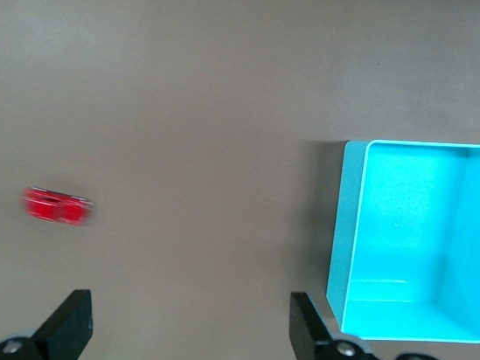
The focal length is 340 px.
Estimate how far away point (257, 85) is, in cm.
55.3
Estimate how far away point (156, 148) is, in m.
0.570
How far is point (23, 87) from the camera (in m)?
0.545
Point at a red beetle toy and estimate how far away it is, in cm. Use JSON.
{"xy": [45, 204], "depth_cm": 56.5}
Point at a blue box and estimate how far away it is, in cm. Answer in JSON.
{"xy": [413, 257], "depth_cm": 62.4}
